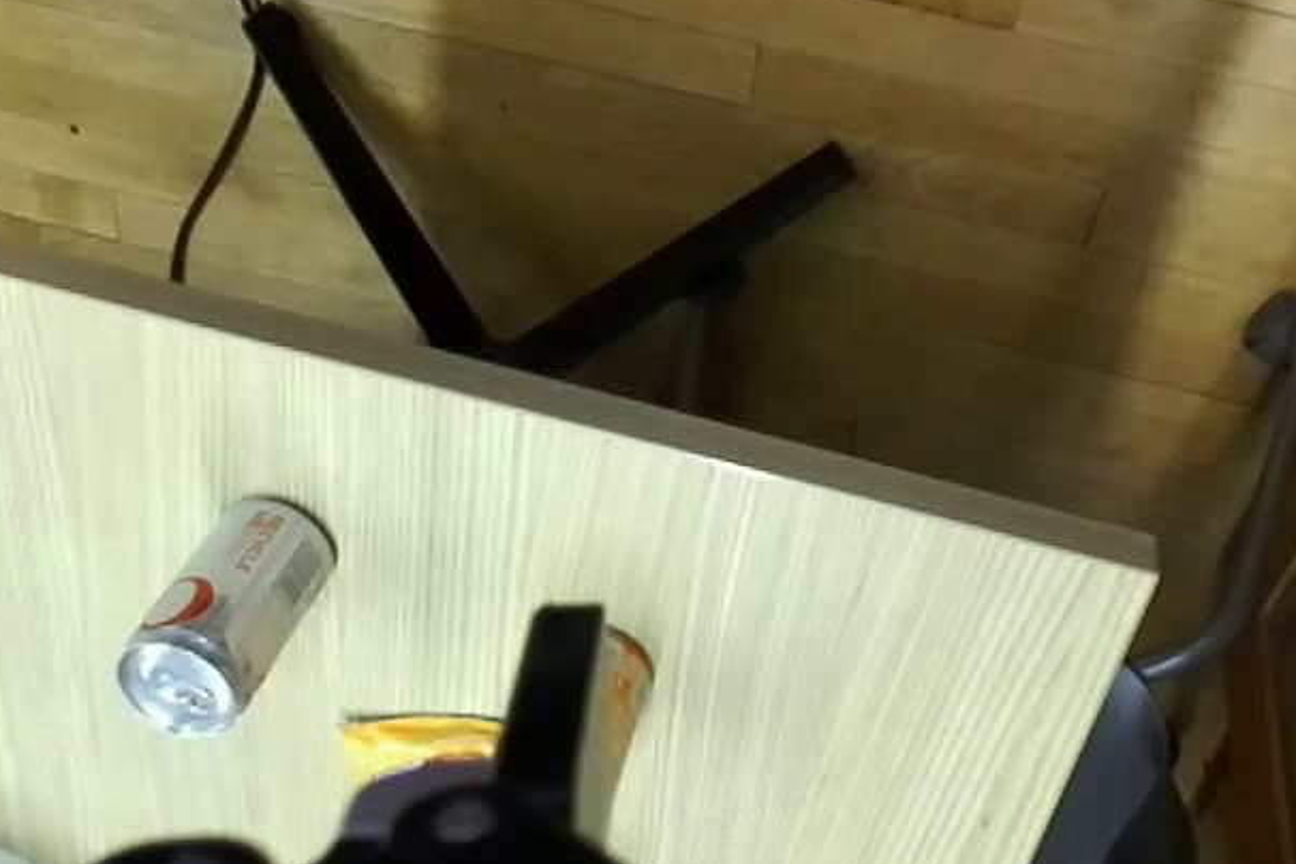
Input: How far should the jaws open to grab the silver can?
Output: 52 mm.
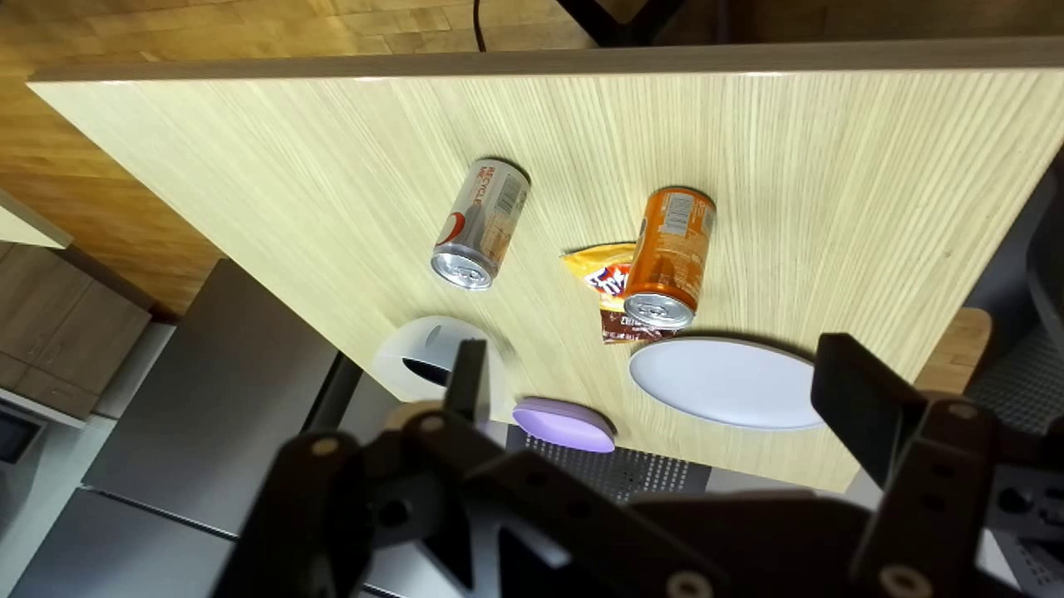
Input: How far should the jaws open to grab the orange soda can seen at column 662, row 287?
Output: 52 mm.
